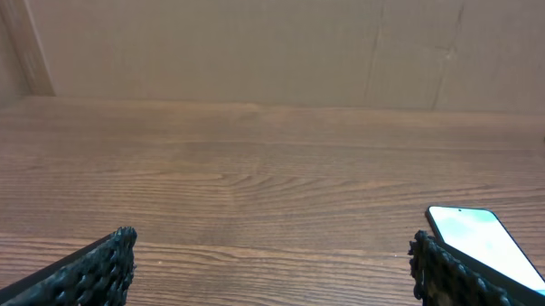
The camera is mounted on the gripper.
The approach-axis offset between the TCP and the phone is seventeen centimetres.
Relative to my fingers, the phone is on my right.
